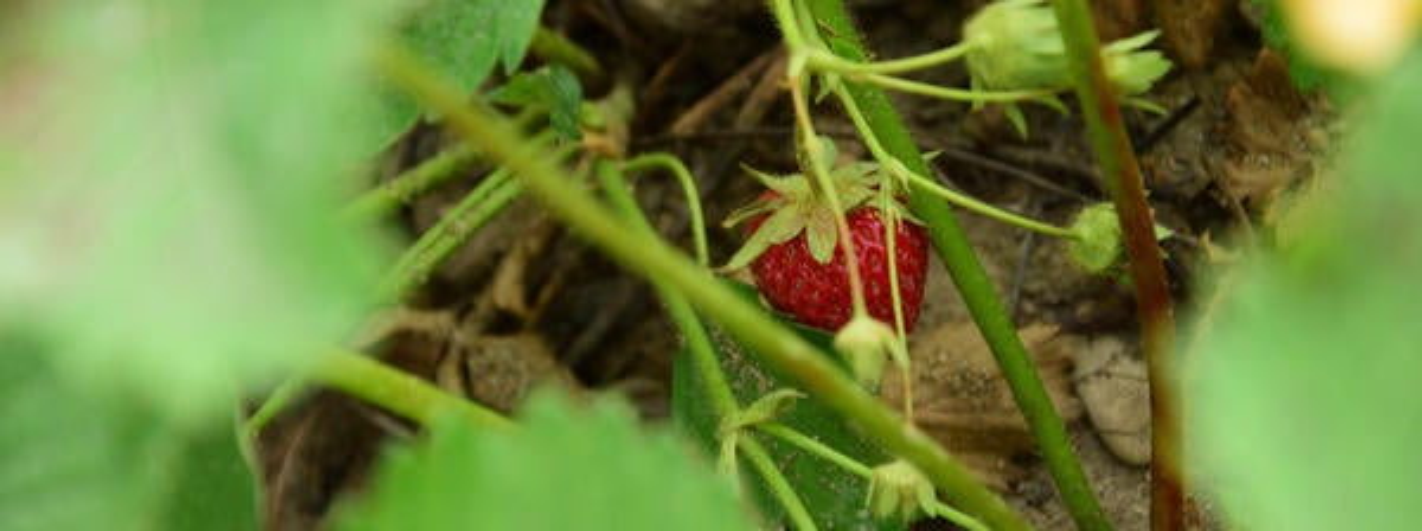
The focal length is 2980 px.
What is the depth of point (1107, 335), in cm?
48.0
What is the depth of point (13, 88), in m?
0.280
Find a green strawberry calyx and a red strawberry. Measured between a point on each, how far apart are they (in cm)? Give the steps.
Green strawberry calyx: at (806, 209), depth ≈ 41.2 cm
Red strawberry: at (830, 276), depth ≈ 41.7 cm
Gap in the image plane ≈ 1.0 cm
Depth gap = 41.7 - 41.2 = 0.5 cm
Total distance = √(gap in the image plane² + depth gap²) = √(1.0² + 0.5²) = 1.1 cm
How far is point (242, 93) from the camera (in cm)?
27.0
